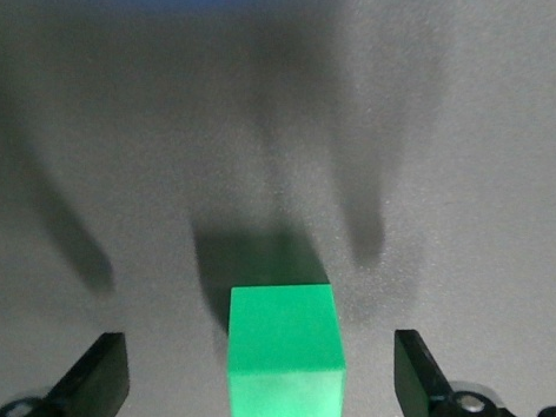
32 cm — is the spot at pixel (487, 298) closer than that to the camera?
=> Yep
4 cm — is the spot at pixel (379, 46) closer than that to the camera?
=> Nope
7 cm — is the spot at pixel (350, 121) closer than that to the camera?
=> Nope
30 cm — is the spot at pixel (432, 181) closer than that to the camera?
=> Yep
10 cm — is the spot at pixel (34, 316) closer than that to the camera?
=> Nope
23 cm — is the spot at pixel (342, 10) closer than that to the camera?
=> Yep
